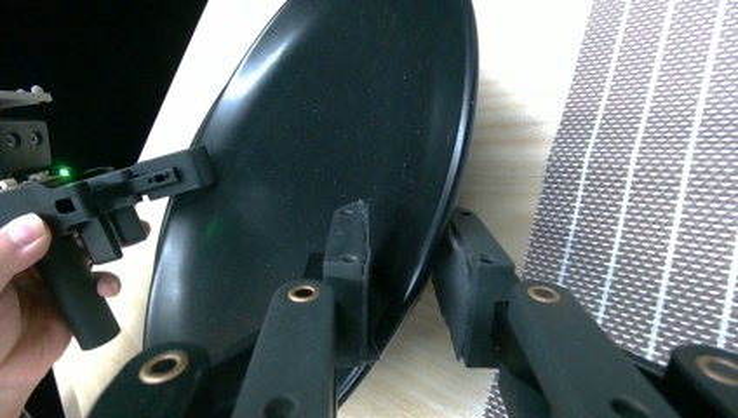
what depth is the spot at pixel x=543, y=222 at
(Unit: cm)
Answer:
approx. 12.8 cm
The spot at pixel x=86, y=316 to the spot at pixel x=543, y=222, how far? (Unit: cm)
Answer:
approx. 27.4 cm
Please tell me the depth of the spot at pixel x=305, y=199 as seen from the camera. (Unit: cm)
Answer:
approx. 18.8 cm
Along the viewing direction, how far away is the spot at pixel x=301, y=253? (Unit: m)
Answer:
approx. 0.175 m
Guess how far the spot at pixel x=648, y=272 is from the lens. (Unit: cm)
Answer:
approx. 10.5 cm
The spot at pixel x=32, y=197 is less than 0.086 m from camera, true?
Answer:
nope
